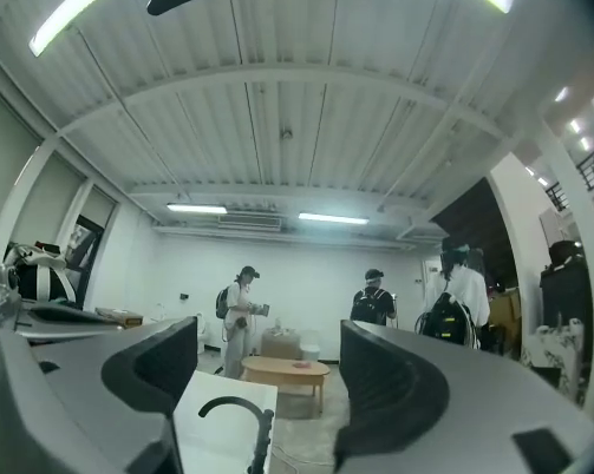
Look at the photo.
Prompt: Can you estimate how far pixel (341, 172) is from pixel (376, 129)?
[A] 0.2 m
[B] 0.4 m
[C] 0.1 m
[D] 0.8 m
Response: [D] 0.8 m

Prompt: Which is closer to the camera if you compare pixel (395, 101) and pixel (341, 172)?
[A] pixel (341, 172)
[B] pixel (395, 101)
Response: [B] pixel (395, 101)

Prompt: How far off is pixel (376, 129) from whoever took this picture?
[A] 0.9 m
[B] 0.5 m
[C] 1.7 m
[D] 0.3 m
Response: [C] 1.7 m

